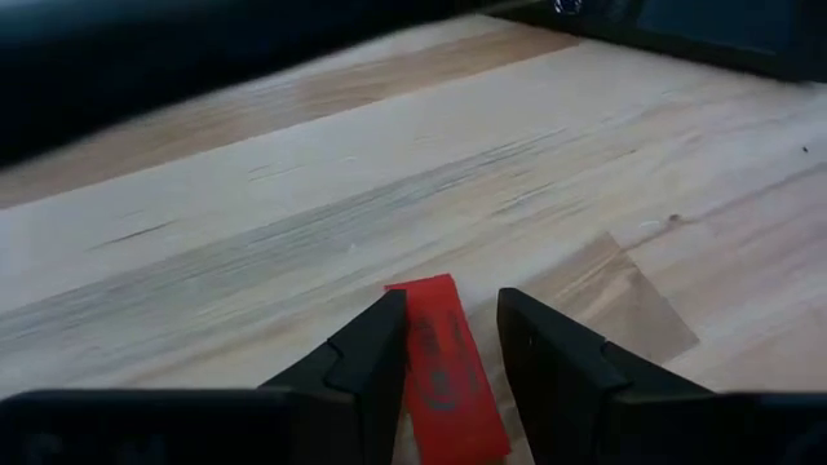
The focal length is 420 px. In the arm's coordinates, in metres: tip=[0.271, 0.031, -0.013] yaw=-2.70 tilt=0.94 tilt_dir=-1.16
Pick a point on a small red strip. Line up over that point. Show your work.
Small red strip: at (449, 398)
Spot straight below the gripper: (453, 315)
Gap right in the picture ≈ -0.002 m
Gap up in the picture ≈ -0.021 m
Picture right, in the arm's axes = (cos(yaw), sin(yaw)) = (cos(-2.70), sin(-2.70)) = (-0.904, -0.427)
Picture up, in the arm's axes = (-sin(yaw), cos(yaw)) = (0.427, -0.904)
Move = gap right × picture right + gap up × picture up = -0.002 × (-0.904, -0.427) + (-0.021) × (0.427, -0.904) = (-0.007, 0.020) m
New position = tip + move = (0.271, 0.031) + (-0.007, 0.020) = (0.264, 0.051) m
Distance to move = √((-0.007)² + 0.020²) = 0.021 m
Lined up before moving (within 0.02 m)? 0.021 ≥ 0.02, so no
